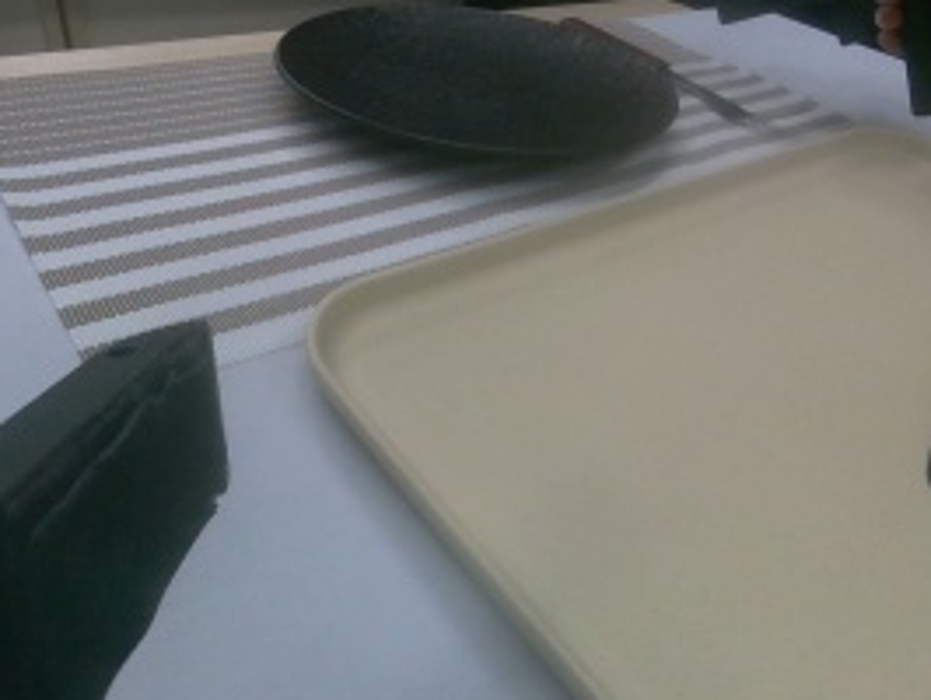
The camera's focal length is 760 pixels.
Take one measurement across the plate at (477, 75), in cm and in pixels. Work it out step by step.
Actual size ≈ 20.3 cm
Edges: (277, 56), (676, 106)
Size in the image = √((676 - 277)² + (106 - 56)²) = 402 px
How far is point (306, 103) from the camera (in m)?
0.387
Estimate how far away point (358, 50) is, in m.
0.423
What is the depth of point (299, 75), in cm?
36.7
